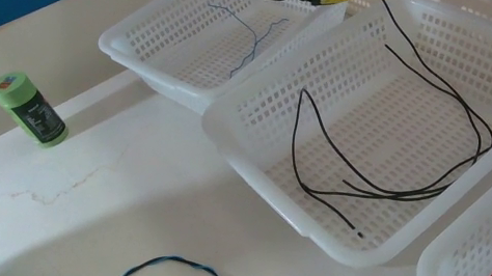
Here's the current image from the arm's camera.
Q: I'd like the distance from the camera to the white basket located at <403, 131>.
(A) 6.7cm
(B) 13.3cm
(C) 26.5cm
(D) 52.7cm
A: D
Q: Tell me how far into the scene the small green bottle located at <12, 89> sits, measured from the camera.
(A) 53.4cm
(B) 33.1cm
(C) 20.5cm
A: A
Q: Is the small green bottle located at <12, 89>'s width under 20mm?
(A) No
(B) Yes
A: A
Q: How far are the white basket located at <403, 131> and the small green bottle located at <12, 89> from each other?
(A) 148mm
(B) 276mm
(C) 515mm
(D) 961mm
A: C
